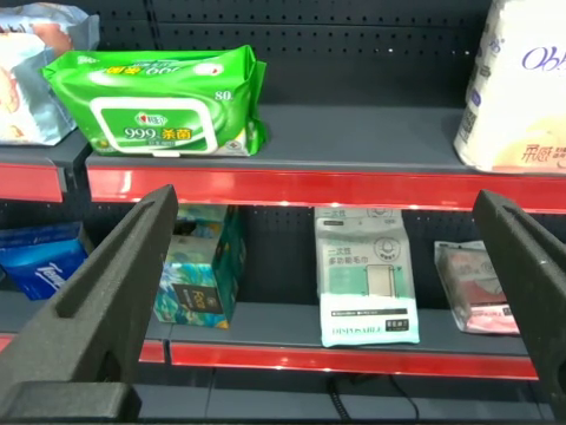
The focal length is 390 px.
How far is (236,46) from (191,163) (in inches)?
11.55

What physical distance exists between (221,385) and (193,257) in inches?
20.38

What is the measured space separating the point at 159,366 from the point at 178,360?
1.157 feet

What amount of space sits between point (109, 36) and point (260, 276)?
1.602ft

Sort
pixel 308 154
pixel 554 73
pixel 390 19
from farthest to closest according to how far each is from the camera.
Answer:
pixel 390 19
pixel 308 154
pixel 554 73

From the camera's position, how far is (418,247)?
0.824 m

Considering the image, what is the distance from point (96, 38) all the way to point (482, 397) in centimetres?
109.1

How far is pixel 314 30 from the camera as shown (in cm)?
60.2

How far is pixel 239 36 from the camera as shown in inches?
24.17

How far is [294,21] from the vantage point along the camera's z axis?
59.6 centimetres

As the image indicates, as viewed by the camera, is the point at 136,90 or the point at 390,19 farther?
the point at 390,19

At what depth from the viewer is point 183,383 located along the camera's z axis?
0.965 m

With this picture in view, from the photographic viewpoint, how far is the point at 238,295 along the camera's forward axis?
75.6 cm

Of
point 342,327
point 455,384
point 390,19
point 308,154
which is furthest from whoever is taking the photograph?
point 455,384

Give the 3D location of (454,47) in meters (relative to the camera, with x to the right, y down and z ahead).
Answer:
(0.266, -0.254, 0.597)

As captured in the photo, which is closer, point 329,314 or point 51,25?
point 51,25

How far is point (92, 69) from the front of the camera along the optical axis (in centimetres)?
37.8

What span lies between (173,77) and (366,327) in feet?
1.649

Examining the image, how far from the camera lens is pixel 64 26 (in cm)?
46.5

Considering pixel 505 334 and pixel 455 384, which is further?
pixel 455 384

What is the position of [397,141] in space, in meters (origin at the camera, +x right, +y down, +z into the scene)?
(0.135, -0.083, 0.453)

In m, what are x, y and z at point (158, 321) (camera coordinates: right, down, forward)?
(-0.218, 0.193, 0.700)

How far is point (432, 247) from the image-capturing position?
82.4cm
